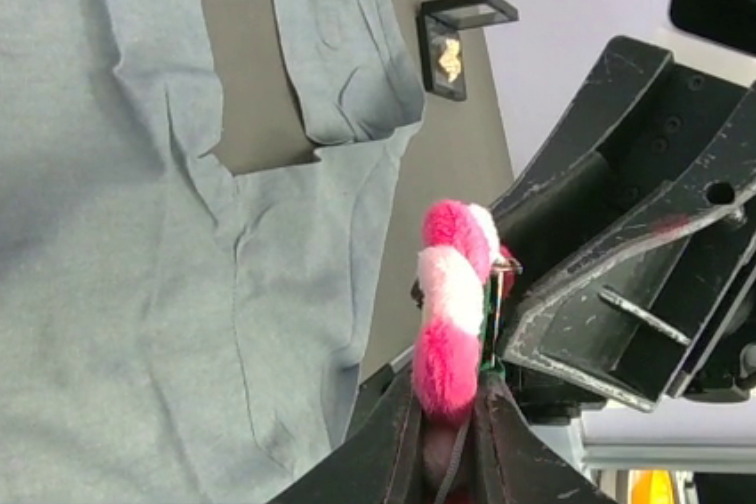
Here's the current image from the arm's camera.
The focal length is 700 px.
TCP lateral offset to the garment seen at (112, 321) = left: 6.3 in
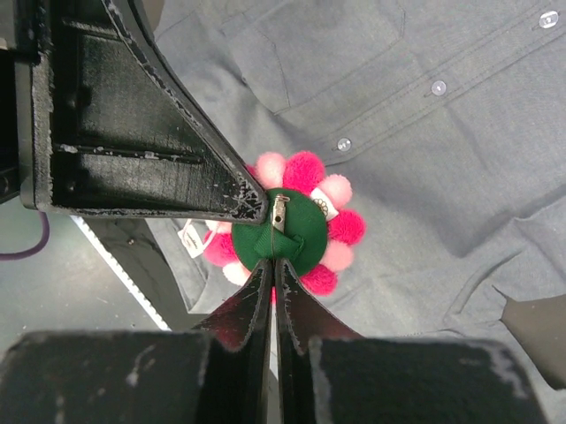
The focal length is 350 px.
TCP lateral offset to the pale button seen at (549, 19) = right: 8.0 in
